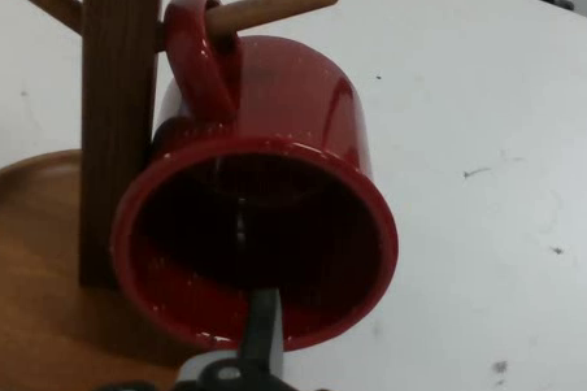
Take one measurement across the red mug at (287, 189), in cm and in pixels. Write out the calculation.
Actual size ≈ 8.2 cm
Edge pixels: (150, 155), (391, 215)
Size in the image = √((391 − 150)² + (215 − 155)²) = 248 px
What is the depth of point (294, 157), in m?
0.252
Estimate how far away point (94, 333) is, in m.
0.323
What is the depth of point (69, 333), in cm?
32.0
